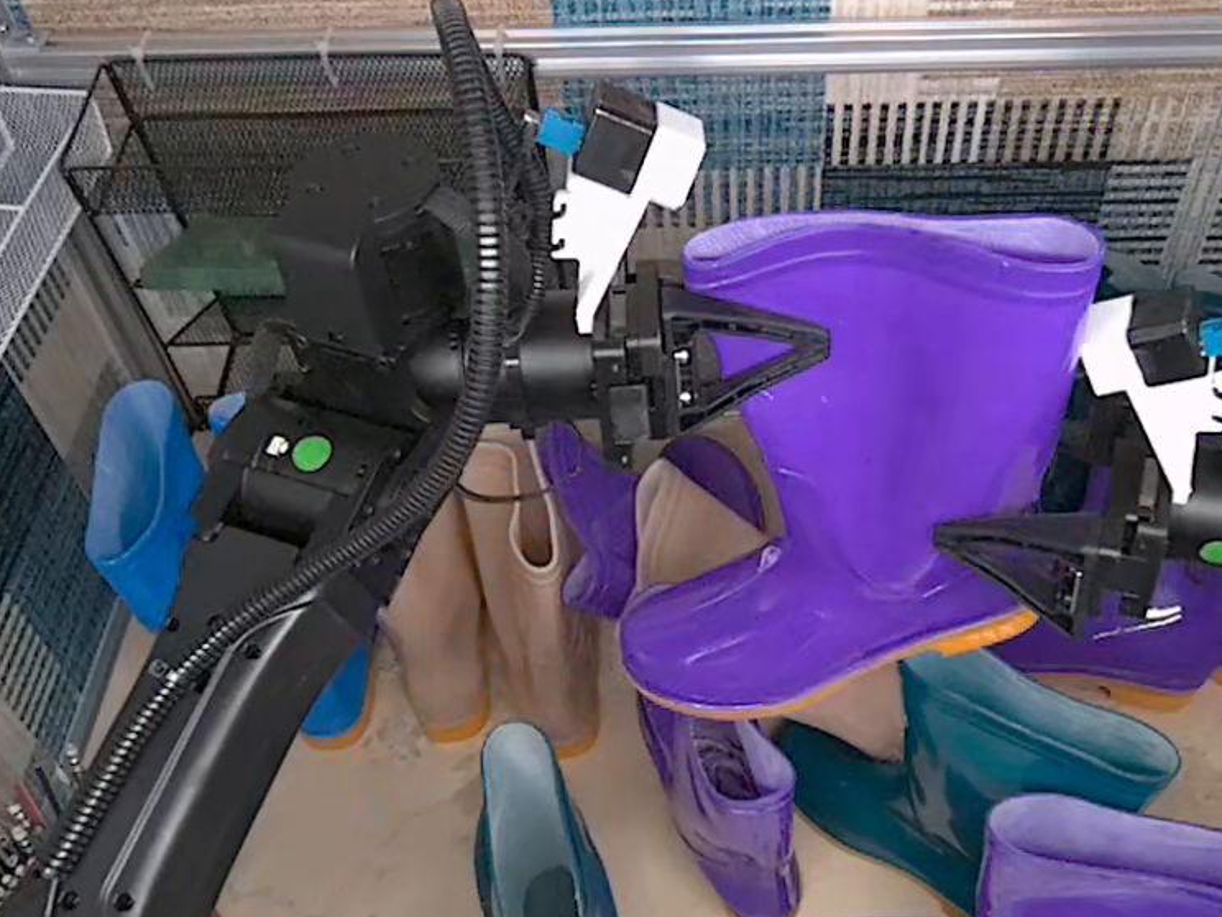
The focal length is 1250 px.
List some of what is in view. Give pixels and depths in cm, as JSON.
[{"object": "purple rain boot front", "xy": [1125, 884], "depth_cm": 64.2}]
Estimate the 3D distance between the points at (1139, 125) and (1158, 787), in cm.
60.9
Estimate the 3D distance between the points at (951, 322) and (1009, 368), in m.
0.034
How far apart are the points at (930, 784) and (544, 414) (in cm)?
41.4
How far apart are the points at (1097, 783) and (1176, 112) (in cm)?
63.0
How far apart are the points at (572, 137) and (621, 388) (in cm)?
9.9
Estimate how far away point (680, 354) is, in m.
0.531
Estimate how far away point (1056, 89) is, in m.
1.019
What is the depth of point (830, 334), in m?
0.550
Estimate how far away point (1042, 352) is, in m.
0.512
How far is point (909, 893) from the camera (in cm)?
90.2
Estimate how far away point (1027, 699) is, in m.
0.721
